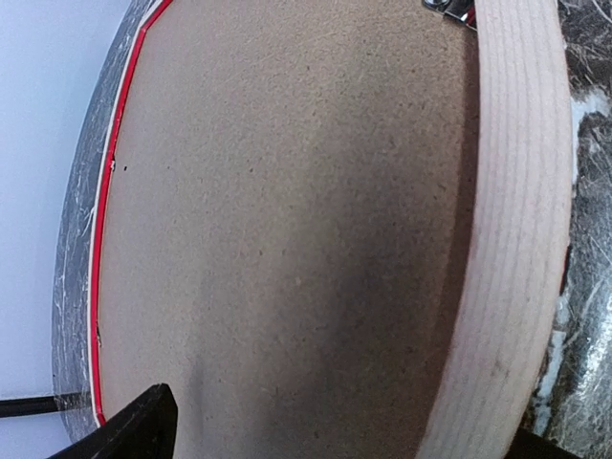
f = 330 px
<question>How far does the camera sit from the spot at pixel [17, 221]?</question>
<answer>43.4 centimetres, roughly.</answer>
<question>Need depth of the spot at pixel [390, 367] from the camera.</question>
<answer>8.8 centimetres, roughly.</answer>
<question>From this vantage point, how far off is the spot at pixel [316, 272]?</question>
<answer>It's about 10.9 centimetres away.</answer>
